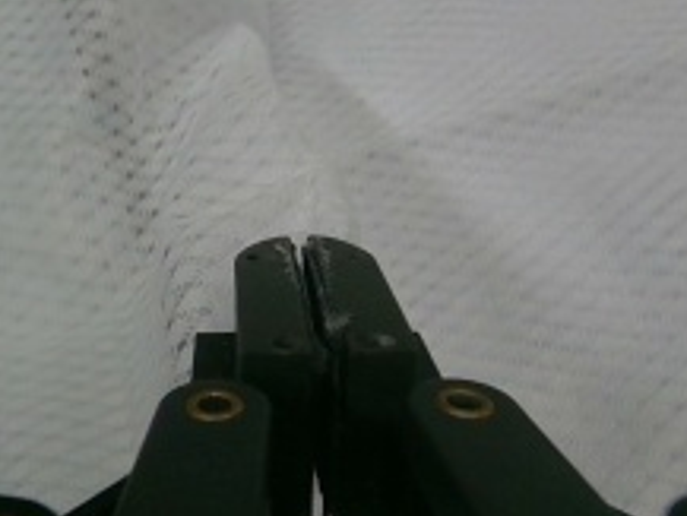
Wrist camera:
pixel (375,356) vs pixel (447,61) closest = Pixel (375,356).
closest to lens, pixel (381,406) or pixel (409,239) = Pixel (381,406).
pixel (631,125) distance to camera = 0.208 m.
